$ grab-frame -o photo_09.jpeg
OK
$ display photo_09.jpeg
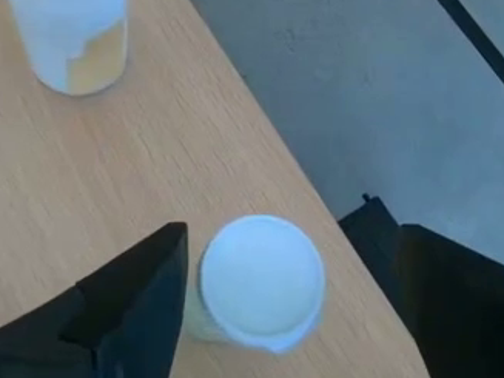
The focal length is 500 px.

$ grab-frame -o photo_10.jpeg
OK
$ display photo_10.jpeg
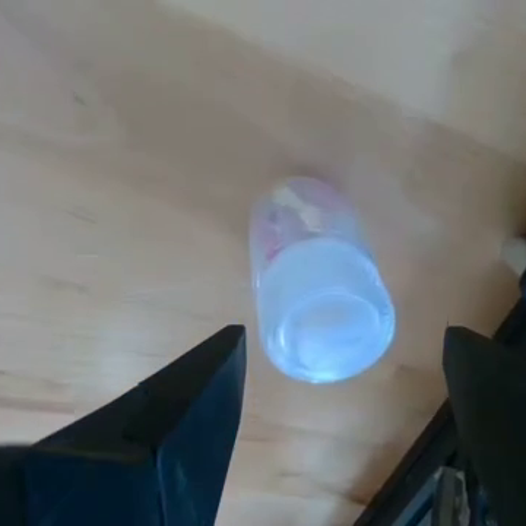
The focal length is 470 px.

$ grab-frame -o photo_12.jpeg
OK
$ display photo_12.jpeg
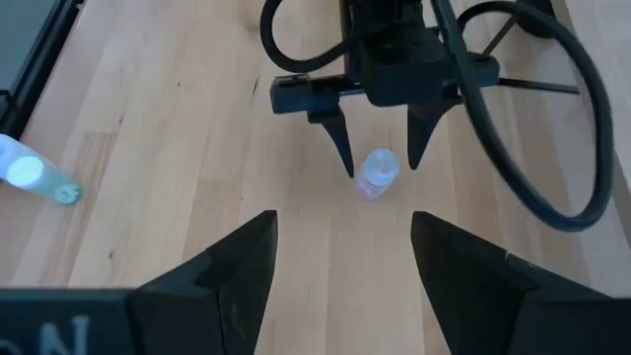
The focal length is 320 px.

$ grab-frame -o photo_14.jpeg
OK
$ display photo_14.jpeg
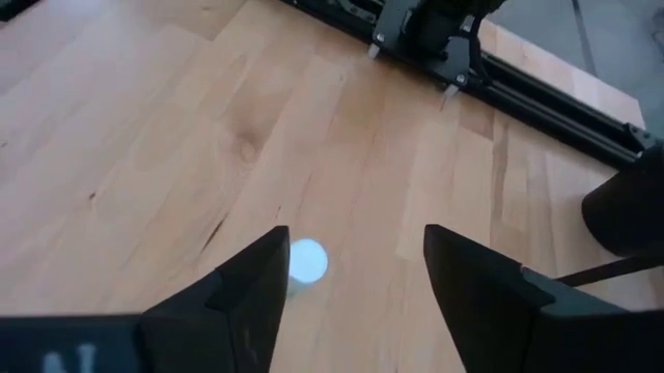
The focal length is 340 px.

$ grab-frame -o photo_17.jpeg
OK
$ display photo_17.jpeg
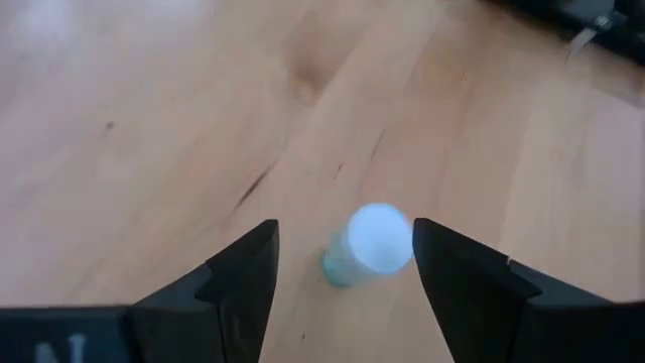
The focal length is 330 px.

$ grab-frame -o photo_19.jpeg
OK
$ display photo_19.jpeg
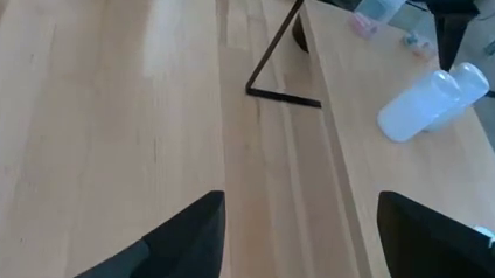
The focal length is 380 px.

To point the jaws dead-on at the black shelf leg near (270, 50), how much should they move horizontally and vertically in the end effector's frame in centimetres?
Translate 0.3 cm left and 0.6 cm up.
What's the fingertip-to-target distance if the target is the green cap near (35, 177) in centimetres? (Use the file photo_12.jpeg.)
Close to 28.2 cm.
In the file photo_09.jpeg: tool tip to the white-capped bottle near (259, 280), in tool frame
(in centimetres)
It needs 0.8 cm left, 0.0 cm down and 1.0 cm back.
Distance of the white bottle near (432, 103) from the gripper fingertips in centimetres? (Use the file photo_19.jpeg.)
Around 21.9 cm to the white bottle near (432, 103).
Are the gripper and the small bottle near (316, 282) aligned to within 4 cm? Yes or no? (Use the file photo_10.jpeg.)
yes
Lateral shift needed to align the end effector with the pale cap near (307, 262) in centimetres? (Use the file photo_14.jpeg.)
Approximately 2.6 cm left.
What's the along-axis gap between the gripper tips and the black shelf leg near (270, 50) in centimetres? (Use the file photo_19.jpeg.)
34.7 cm in the pointing direction.
